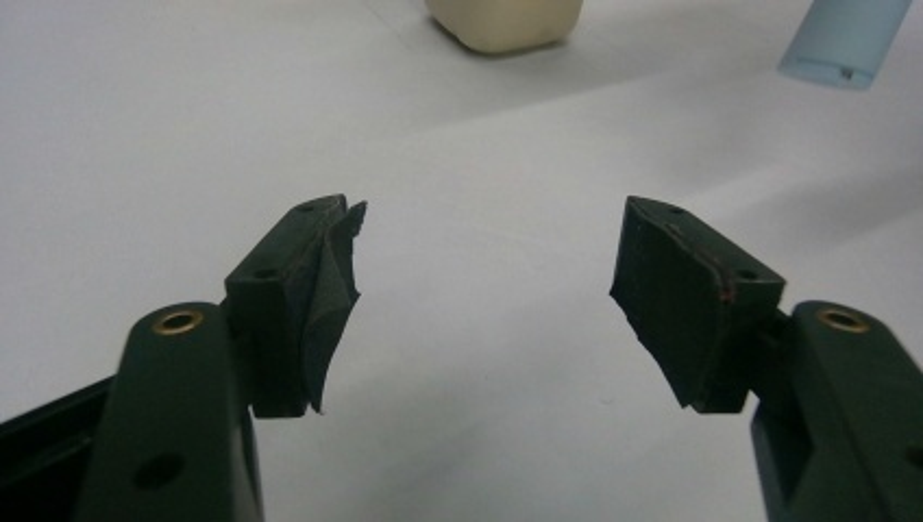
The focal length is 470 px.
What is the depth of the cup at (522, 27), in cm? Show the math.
Actual size ≈ 8.0 cm
Opposite edges: (440, 27), (573, 27)
Size in the image = 573 - 440 = 133 px
Depth = focal length × actual size / size in the image = 470 × 8.0 / 133 = 28.3 cm
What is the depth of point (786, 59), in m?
0.175
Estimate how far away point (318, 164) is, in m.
0.207
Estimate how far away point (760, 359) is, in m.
0.077
